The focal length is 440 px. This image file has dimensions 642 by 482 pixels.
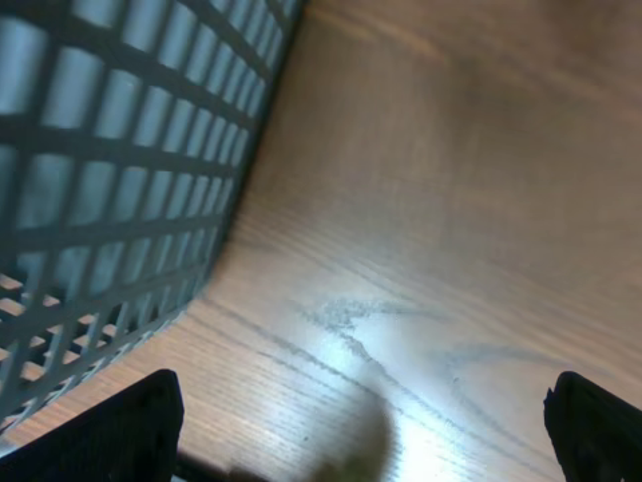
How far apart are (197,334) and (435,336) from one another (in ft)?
0.65

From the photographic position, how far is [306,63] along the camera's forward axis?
34.3 centimetres

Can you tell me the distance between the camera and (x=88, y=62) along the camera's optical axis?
14.8 centimetres

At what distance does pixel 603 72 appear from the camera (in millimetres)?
294

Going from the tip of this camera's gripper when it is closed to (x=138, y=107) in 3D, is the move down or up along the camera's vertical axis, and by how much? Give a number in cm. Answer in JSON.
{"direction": "up", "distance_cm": 8.8}

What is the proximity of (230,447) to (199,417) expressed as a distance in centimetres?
3.7

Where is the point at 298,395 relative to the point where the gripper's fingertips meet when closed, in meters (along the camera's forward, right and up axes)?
(0.264, -0.025, -0.093)

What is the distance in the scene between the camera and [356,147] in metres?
0.34

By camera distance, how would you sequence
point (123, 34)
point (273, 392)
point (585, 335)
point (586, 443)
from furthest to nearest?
point (273, 392)
point (585, 335)
point (123, 34)
point (586, 443)

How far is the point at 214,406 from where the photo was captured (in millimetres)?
376

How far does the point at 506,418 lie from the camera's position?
0.32m

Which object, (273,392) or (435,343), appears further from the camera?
(273,392)

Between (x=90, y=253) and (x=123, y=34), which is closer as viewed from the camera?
(x=123, y=34)

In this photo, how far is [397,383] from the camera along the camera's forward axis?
0.34 meters

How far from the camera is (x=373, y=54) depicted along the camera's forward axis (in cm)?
33.1

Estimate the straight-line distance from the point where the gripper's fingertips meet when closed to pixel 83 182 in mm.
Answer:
133

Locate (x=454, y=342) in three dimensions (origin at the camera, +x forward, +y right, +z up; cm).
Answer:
(32.8, 10.3, -7.8)

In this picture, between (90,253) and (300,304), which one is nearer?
(90,253)

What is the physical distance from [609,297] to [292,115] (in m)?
0.28

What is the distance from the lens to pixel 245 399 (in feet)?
1.21

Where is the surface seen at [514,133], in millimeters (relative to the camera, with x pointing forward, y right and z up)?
(310, 144, 80)

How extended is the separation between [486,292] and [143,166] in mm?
247

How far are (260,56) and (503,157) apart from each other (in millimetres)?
186

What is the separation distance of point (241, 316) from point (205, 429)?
105mm

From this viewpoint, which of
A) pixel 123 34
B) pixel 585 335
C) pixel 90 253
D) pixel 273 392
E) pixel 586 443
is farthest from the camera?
pixel 273 392

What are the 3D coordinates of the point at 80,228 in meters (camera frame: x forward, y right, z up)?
(0.177, -0.093, 0.005)

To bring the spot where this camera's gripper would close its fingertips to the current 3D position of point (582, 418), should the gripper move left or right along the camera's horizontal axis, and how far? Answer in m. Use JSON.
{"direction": "right", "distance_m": 0.041}
